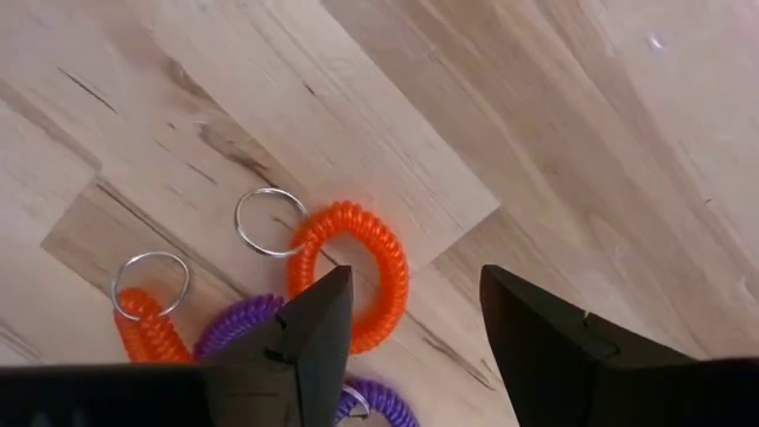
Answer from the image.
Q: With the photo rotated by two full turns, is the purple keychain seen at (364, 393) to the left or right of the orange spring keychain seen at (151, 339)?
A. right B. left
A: A
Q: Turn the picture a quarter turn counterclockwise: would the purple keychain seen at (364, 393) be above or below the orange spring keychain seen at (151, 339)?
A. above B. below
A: A
